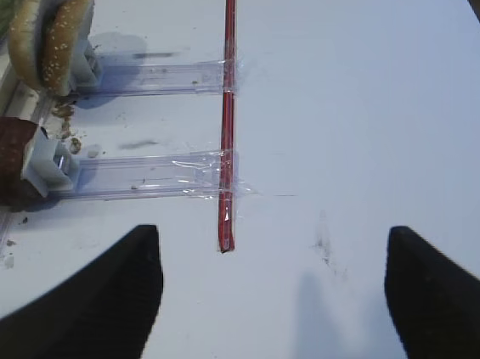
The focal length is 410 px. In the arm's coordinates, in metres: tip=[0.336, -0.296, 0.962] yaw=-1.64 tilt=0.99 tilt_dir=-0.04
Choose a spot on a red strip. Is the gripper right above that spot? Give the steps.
Red strip: pixel (227, 131)
Going straight down, the gripper lands at: (283, 352)
Offset right in the picture ≈ -0.046 m
Offset up in the picture ≈ 0.171 m
Picture right, in the arm's axes = (cos(yaw), sin(yaw)) = (cos(-1.64), sin(-1.64)) = (-0.069, -0.998)
Picture up, in the arm's axes = (-sin(yaw), cos(yaw)) = (0.998, -0.069)
Move = offset right * picture right + offset up * picture up = -0.046 * (-0.069, -0.998) + 0.171 * (0.998, -0.069) = (0.174, 0.034) m
New position = tip + move = (0.336, -0.296) + (0.174, 0.034) = (0.510, -0.262) m
Length of the move = sqrt(0.174^2 + 0.034^2) = 0.177 m
Lined up (within 0.02 m)? 0.177 >= 0.02, so no
